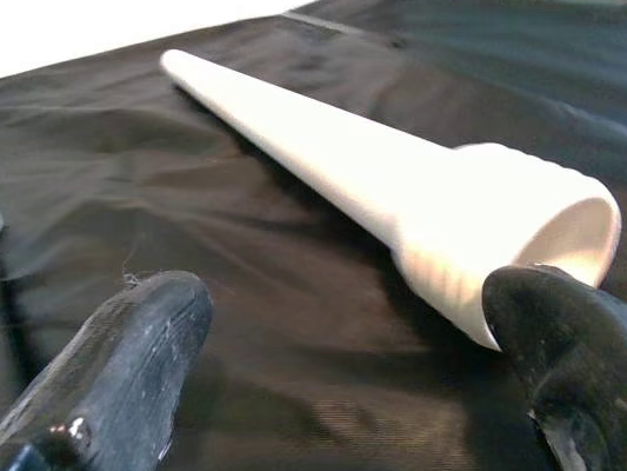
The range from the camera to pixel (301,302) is 147 millimetres.
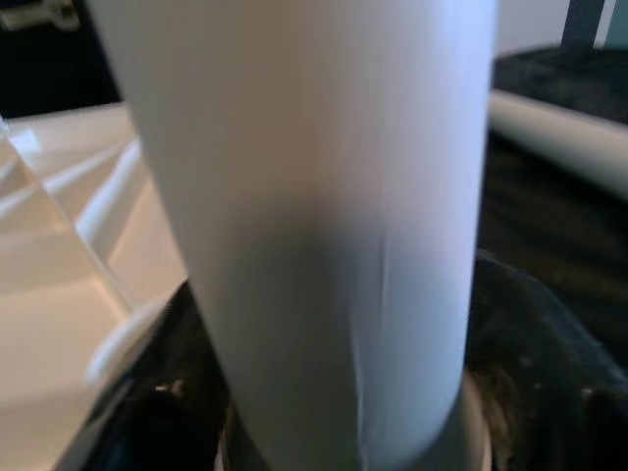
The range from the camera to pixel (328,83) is 45 millimetres.
